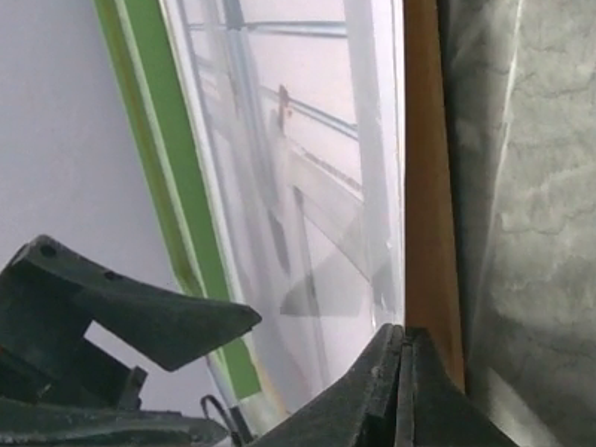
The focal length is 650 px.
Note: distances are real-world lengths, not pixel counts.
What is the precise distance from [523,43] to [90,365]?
0.32 m

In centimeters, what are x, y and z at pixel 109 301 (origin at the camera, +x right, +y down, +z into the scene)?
(-9.4, 4.1, 35.6)

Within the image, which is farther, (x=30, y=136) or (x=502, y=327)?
(x=30, y=136)

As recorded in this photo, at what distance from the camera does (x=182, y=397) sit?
91.4cm

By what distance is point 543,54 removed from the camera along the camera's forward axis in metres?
0.10

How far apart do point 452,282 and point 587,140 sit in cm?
5.4

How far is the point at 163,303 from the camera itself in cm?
35.1

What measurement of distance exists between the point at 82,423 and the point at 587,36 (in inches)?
10.57

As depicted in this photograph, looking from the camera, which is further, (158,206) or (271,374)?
(158,206)

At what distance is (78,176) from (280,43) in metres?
0.65

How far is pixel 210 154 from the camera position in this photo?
40.0cm

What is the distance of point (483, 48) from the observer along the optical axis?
0.11 meters

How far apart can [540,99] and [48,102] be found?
29.90 inches

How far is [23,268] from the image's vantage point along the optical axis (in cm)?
35.6

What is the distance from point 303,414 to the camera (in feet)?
0.30

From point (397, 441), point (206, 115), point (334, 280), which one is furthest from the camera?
point (206, 115)

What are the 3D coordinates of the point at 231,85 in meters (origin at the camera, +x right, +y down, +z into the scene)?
(-0.027, -0.060, 0.298)

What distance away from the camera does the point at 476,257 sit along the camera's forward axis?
0.13 m

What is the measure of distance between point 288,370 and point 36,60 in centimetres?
55.8

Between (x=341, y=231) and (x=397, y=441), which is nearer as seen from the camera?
(x=397, y=441)

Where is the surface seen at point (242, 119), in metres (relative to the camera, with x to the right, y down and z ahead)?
(-0.022, -0.045, 0.295)

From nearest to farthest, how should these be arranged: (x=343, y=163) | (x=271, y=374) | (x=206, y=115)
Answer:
(x=343, y=163) → (x=206, y=115) → (x=271, y=374)

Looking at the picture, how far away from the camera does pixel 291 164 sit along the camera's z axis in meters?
0.24
